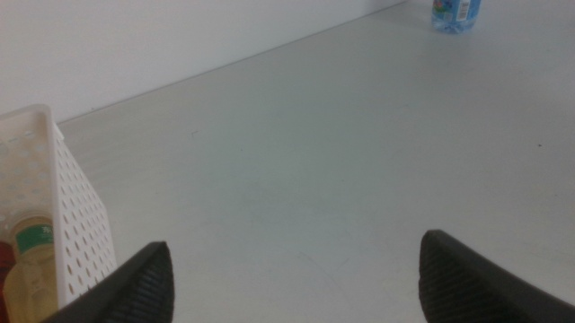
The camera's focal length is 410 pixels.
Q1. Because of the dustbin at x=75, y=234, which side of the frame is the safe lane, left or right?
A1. right

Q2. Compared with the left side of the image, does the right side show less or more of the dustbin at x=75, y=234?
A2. less

